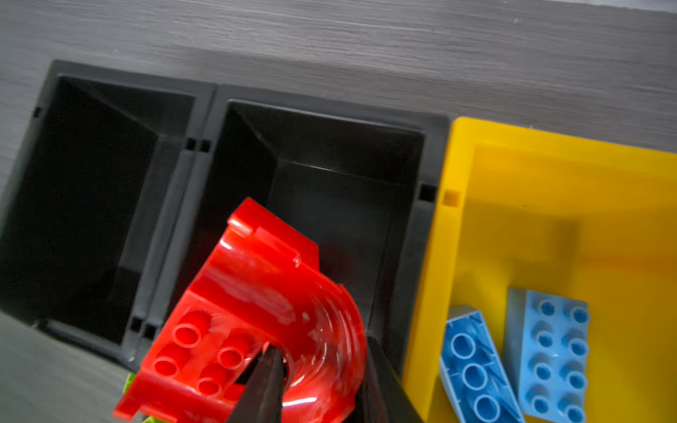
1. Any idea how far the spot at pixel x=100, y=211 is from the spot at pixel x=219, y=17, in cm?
20.2 cm
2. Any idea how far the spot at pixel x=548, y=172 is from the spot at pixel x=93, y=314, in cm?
30.3 cm
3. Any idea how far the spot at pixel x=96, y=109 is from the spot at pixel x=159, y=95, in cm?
7.4 cm
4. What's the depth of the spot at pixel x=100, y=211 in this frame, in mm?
186 mm
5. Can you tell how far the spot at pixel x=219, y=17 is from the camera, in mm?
237 mm
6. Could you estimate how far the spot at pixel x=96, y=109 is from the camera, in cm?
17.0 cm
